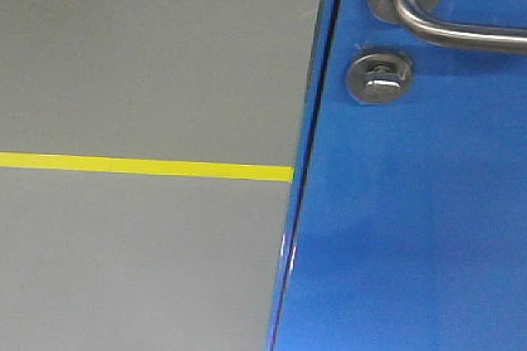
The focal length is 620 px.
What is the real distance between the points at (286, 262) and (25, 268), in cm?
95.6
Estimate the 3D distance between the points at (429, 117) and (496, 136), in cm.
6.5
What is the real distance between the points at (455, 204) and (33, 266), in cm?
114.4
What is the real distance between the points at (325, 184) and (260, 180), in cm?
109.1
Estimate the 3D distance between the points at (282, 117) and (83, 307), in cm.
83.2
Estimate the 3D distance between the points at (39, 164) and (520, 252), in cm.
136.1
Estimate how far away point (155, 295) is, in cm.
149.1
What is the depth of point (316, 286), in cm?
78.1
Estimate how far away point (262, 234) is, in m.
1.588
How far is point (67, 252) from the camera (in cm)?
156.5
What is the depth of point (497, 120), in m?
0.548
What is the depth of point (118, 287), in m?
1.500
